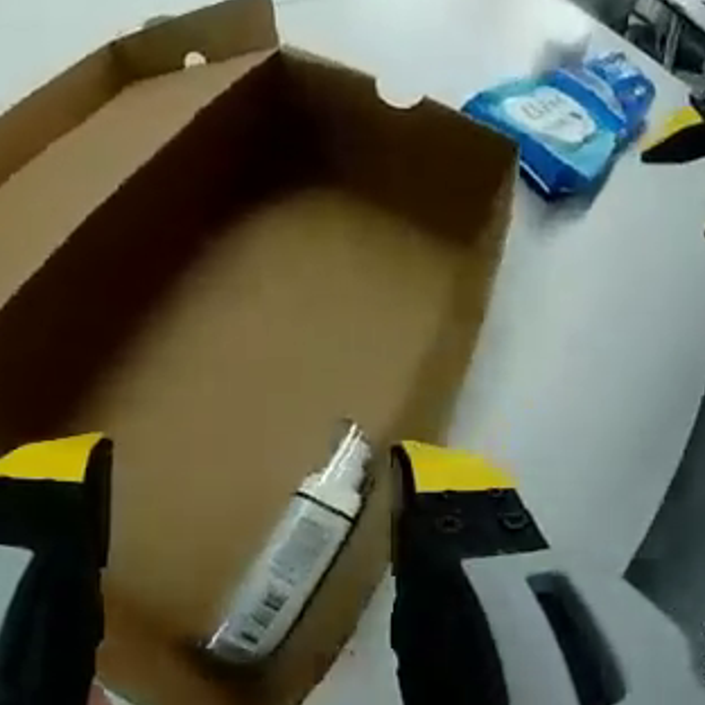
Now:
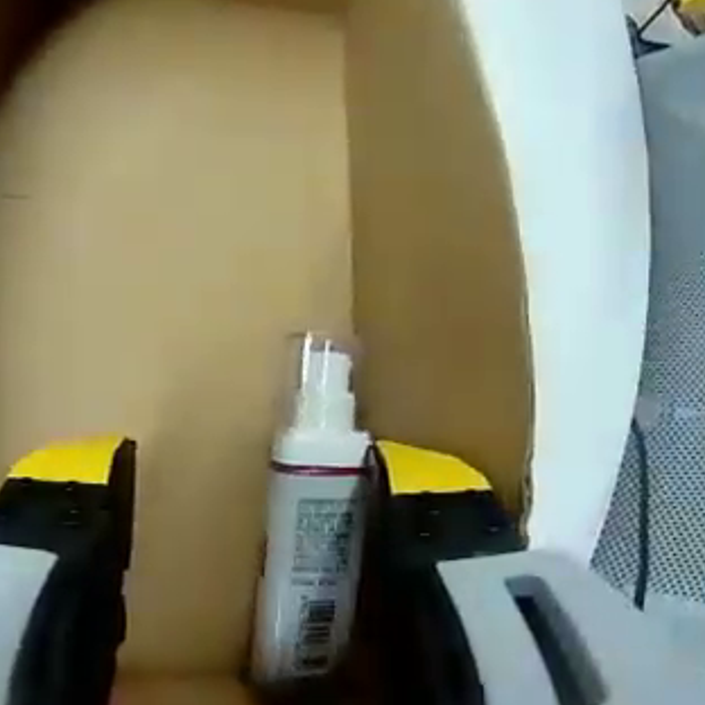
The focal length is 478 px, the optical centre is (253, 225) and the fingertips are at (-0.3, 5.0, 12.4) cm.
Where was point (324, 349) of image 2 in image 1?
[358, 436]
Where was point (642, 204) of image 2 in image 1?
[682, 436]
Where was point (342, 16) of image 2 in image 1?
[465, 247]
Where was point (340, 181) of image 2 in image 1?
[411, 370]
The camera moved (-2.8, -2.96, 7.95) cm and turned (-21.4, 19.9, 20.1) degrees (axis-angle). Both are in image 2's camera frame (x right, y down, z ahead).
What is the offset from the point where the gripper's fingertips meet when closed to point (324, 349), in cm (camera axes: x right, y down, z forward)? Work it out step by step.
Same point in image 1: (358, 436)
Lens distortion: too large to triangulate
Depth ≈ 13.8 cm
Right of the camera = (x − centre x) × depth / focal length = (324 − 253) × 13.8 / 478 = 2.0 cm
Down from the camera = (y − centre y) × depth / focal length = (349 − 225) × 13.8 / 478 = 3.6 cm
Offset = (right, down, depth) − fingertips = (2.0, 3.6, 13.8) − (-0.3, 5.0, 12.4) = (2.3, -1.4, 1.4) cm
Between the fingers? maybe
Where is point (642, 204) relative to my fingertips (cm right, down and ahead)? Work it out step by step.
Same point in image 1: (682, 436)
Lens distortion: too large to triangulate
Depth ≈ 22.0 cm
Right of the camera ≈ 23.8 cm
Down from the camera ≈ -1.3 cm
Offset = (right, down, depth) − fingertips = (23.8, -1.3, 22.0) − (-0.3, 5.0, 12.4) = (24.1, -6.3, 9.6) cm
Between the fingers? no
